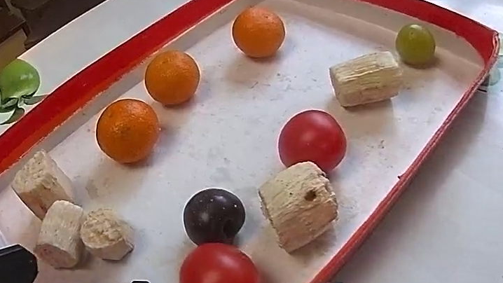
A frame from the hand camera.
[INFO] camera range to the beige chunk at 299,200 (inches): 7
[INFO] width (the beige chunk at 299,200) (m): 0.03
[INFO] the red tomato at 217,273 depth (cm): 16
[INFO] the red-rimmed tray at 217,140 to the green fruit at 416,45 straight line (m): 0.13
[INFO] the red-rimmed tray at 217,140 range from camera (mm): 244
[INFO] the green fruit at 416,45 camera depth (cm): 24
